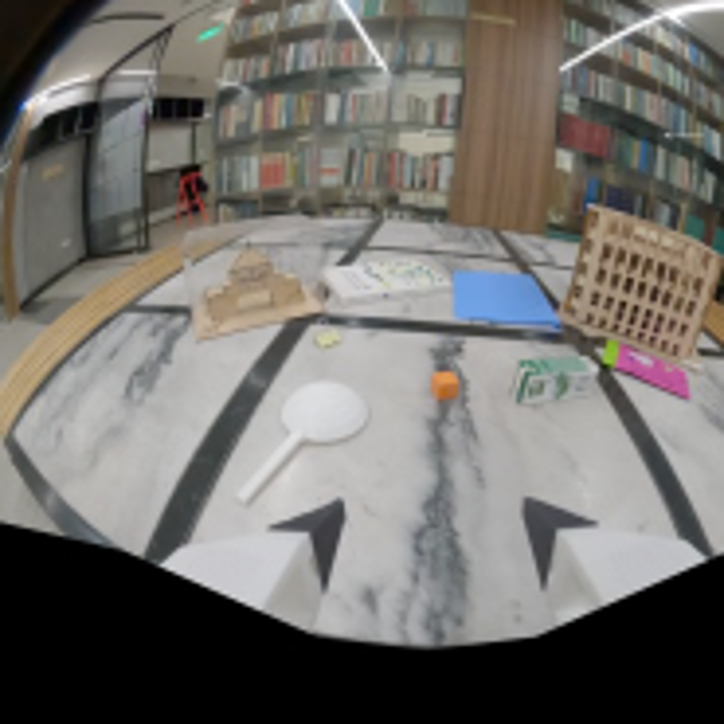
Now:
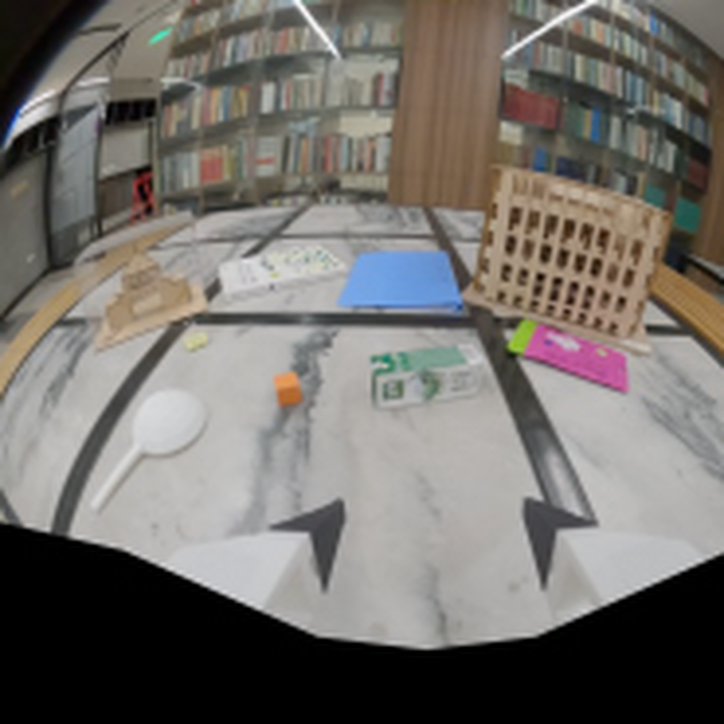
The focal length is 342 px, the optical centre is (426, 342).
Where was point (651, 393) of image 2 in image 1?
[706, 401]
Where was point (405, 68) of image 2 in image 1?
[467, 90]
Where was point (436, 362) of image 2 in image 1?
[567, 368]
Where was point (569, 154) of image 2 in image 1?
[618, 183]
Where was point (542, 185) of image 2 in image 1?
[629, 228]
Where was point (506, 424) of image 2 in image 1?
[614, 419]
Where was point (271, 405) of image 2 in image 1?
[429, 398]
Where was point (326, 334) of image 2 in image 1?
[455, 342]
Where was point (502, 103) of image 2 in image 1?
[558, 131]
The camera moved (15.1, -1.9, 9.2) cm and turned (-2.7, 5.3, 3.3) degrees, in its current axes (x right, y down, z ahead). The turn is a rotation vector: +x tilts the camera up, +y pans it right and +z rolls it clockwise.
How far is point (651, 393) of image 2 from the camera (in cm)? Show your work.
Same point in image 1: (706, 401)
Lens distortion: too large to triangulate
Depth by eye ≈ 45.5 cm
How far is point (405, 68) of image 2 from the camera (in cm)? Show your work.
Same point in image 1: (467, 90)
Lens distortion: too large to triangulate
Depth by eye ≈ 167.4 cm
